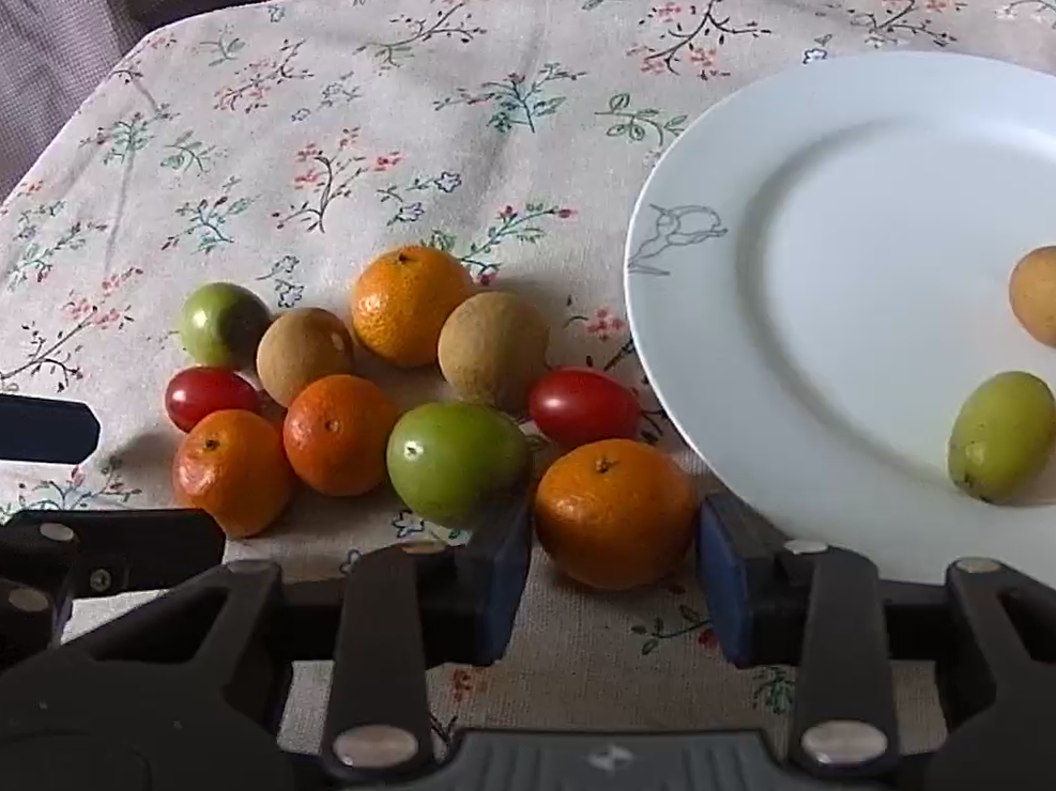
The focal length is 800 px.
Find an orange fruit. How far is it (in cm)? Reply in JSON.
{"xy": [616, 511], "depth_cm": 13.6}
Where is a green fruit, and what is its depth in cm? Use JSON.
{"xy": [1008, 424], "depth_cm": 15.5}
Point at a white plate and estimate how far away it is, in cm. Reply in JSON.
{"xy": [824, 246], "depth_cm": 22.3}
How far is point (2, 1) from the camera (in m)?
0.44
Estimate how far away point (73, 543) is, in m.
0.12
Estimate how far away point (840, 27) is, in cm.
28.7
